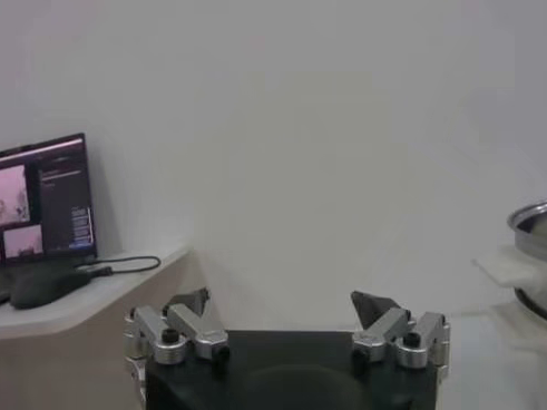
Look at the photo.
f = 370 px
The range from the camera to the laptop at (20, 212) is 761 mm.
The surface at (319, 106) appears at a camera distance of 668 mm.
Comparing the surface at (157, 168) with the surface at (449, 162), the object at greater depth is the surface at (157, 168).
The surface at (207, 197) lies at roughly 721 mm from the camera.
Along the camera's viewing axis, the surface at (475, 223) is 633 mm out.
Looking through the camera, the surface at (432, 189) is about 642 mm away.
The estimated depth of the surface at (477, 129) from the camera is 621 mm.
